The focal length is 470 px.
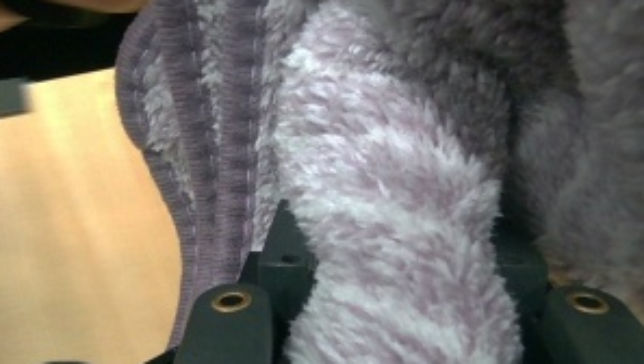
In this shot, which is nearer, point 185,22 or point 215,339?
point 215,339

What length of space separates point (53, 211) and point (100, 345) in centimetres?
9.2

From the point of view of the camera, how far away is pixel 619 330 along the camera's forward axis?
6.2 centimetres

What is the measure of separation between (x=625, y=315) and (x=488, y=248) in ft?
0.070

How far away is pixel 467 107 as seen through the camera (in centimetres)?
8.0

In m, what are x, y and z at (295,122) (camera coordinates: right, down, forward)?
(-0.005, -0.011, 0.086)

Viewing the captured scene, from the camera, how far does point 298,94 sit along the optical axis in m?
0.086

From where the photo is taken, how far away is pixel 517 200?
0.280ft

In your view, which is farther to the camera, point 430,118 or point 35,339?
point 35,339

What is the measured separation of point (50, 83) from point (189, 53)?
31.9 centimetres

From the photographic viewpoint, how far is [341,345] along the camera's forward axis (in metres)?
0.064

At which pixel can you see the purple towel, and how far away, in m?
(406, 278), 0.067 m

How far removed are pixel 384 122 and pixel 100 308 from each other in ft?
0.603

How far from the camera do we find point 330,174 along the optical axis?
0.265 ft

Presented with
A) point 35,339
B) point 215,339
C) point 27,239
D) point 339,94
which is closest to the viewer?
point 215,339

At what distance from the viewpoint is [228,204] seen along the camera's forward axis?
0.095 m

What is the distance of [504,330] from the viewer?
2.60 inches

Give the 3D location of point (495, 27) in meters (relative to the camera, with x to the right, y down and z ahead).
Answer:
(0.028, -0.025, 0.077)
